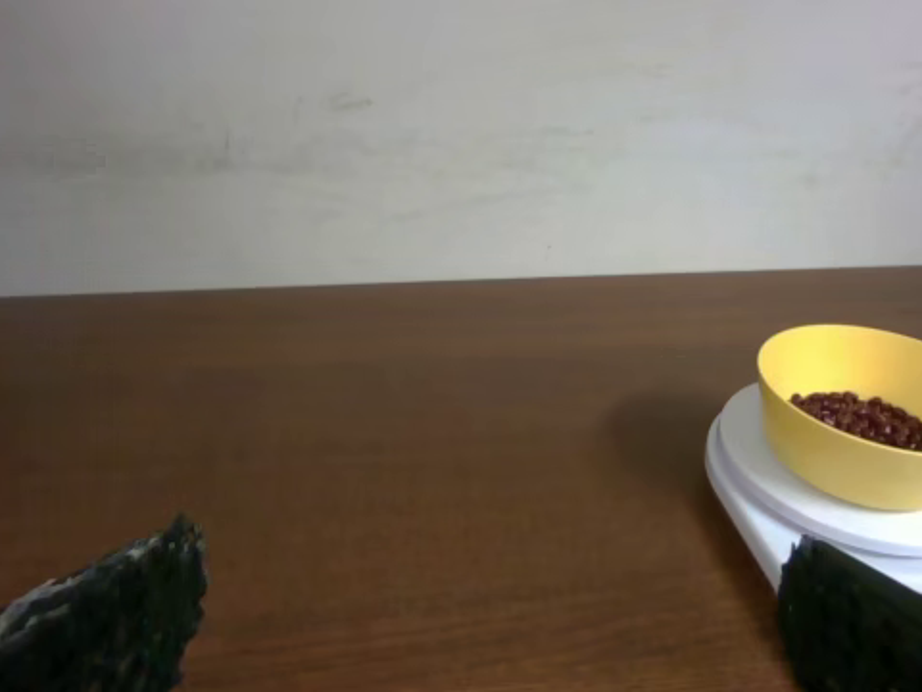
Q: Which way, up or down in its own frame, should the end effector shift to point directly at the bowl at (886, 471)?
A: Down
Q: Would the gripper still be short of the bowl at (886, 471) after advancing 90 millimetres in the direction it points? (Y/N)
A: Y
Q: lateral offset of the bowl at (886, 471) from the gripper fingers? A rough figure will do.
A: Right by 17 centimetres
